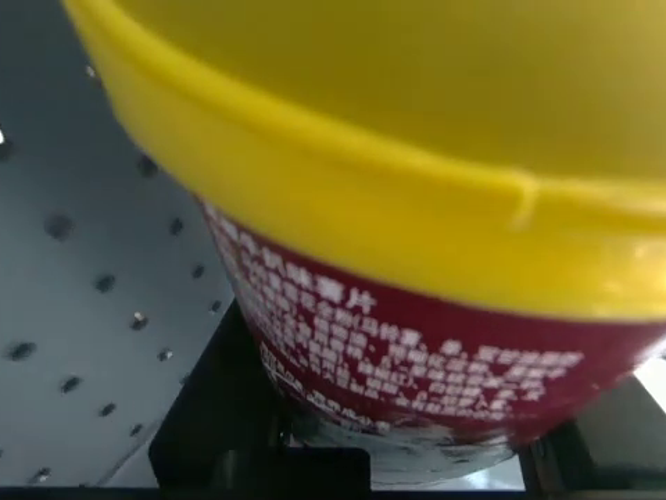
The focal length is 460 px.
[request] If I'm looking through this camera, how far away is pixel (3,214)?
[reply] Its depth is about 10.3 cm.
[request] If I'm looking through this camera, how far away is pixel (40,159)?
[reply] Its depth is about 10.5 cm.
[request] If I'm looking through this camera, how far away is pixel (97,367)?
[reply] Its depth is about 15.1 cm.
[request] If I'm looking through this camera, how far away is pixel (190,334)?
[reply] Its depth is about 18.7 cm.
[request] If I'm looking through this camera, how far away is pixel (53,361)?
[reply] Its depth is about 13.4 cm.
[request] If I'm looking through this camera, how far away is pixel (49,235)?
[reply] Its depth is about 11.5 cm.
